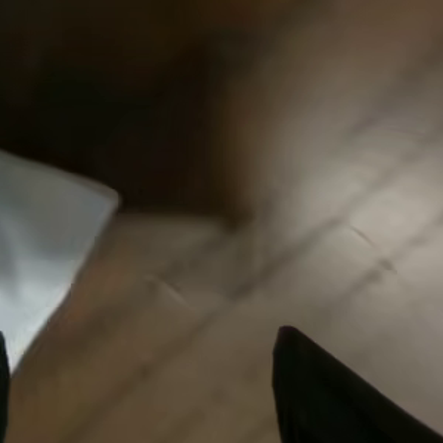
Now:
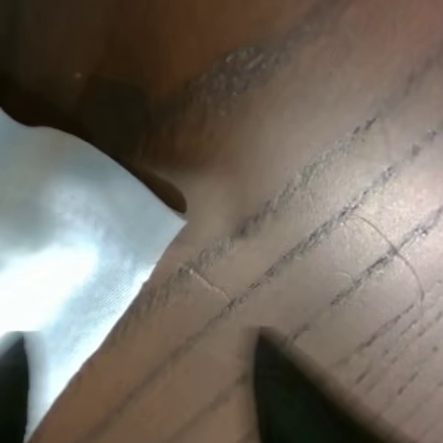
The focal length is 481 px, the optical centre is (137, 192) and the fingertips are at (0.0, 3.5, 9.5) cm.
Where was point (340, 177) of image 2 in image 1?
[331, 185]
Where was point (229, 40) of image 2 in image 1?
[207, 24]
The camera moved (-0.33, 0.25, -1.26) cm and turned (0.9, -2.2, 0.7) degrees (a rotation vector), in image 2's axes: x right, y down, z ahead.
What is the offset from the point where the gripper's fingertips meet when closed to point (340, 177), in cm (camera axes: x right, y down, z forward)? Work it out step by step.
Same point in image 1: (331, 185)
Lens distortion: small, but the point shifts too little to triangulate reliably
Estimated depth ≈ 10.5 cm
Right of the camera = (x - centre x) · depth / focal length = (340 - 137) · 10.5 / 481 = 4.4 cm
Down from the camera = (y - centre y) · depth / focal length = (177 - 192) · 10.5 / 481 = -0.3 cm
From the fingertips = (right, down, depth) - fingertips = (4.4, -0.3, 10.5) - (0.0, 3.5, 9.5) = (4.4, -3.8, 1.0) cm
Between the fingers? no
